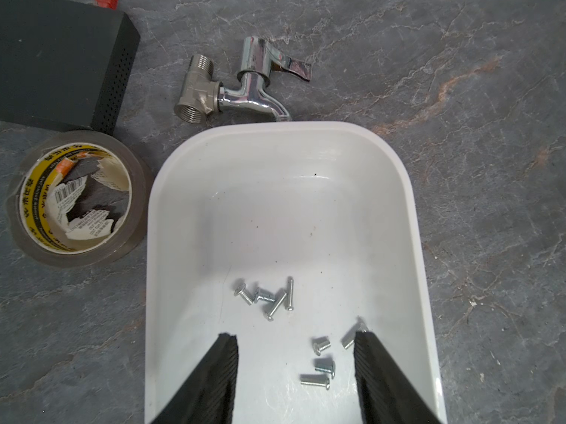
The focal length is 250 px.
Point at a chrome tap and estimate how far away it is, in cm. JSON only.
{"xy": [205, 98], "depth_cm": 20.6}
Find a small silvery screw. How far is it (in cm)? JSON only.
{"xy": [282, 294], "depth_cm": 20.4}
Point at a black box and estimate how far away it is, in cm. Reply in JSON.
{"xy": [33, 58], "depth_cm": 19.8}
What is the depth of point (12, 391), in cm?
18.4
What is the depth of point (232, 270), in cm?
20.4
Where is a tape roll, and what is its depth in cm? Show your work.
Pixel: (43, 168)
Opposite edges: (69, 266), (87, 130)
Apparent size = sqrt((87 - 69)^2 + (266 - 130)^2) = 137 px
True size: about 9.8 cm
Distance from the camera = focal length * true size / apparent size = 250 * 9.8 / 137 = 17.9 cm
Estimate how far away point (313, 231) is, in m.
0.21
